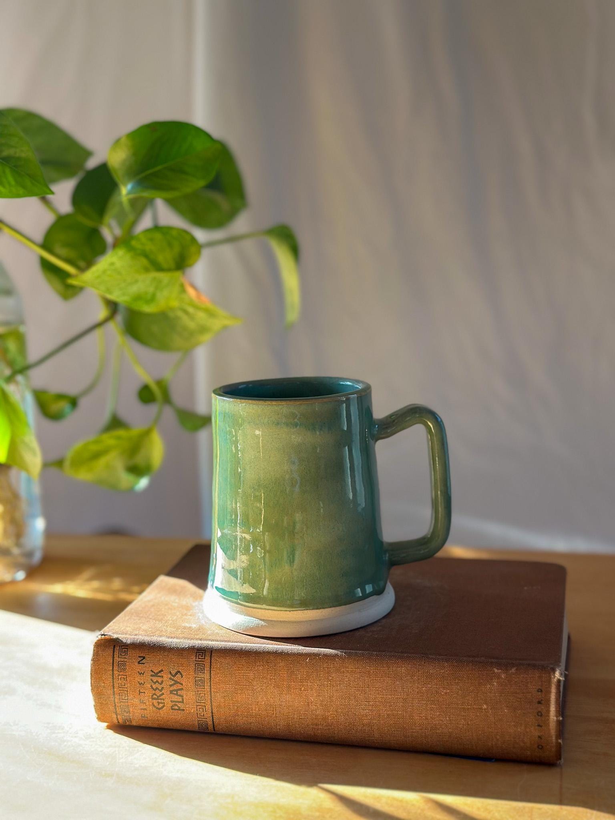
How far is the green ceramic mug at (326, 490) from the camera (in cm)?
47.2
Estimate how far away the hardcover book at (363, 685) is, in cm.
45.7
